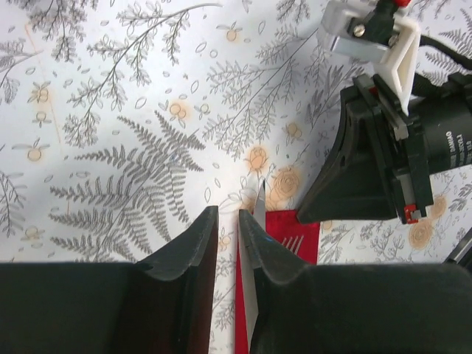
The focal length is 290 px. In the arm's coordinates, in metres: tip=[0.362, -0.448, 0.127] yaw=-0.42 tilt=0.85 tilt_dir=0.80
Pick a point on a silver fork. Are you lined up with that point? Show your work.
Silver fork: pixel (292, 243)
Going straight down, the gripper lands at: (184, 190)
Gap right in the image: about 0.099 m
Gap up in the image: about -0.052 m
Image right, in the arm's axes = (cos(yaw), sin(yaw)) = (cos(-0.42), sin(-0.42)) = (0.913, -0.408)
Image up, in the arm's axes = (-sin(yaw), cos(yaw)) = (0.408, 0.913)
Move = gap right * image right + gap up * image up = 0.099 * (0.913, -0.408) + (-0.052) * (0.408, 0.913) = (0.069, -0.088) m
Target = tip + move = (0.362, -0.448) + (0.069, -0.088) = (0.431, -0.536) m
Distance to move = sqrt(0.069^2 + (-0.088)^2) = 0.112 m
Lined up (within 0.02 m)? 0.112 >= 0.02, so no
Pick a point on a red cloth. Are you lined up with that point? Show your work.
Red cloth: pixel (282, 225)
Going straight down, the gripper lands at: (184, 190)
Gap right in the image: about 0.090 m
Gap up in the image: about -0.034 m
Image right, in the arm's axes = (cos(yaw), sin(yaw)) = (cos(-0.42), sin(-0.42)) = (0.913, -0.408)
Image up, in the arm's axes = (-sin(yaw), cos(yaw)) = (0.408, 0.913)
Move = gap right * image right + gap up * image up = 0.090 * (0.913, -0.408) + (-0.034) * (0.408, 0.913) = (0.068, -0.068) m
Target = tip + move = (0.362, -0.448) + (0.068, -0.068) = (0.430, -0.516) m
Distance to move = sqrt(0.068^2 + (-0.068)^2) = 0.096 m
Lined up (within 0.02 m)? 0.096 >= 0.02, so no
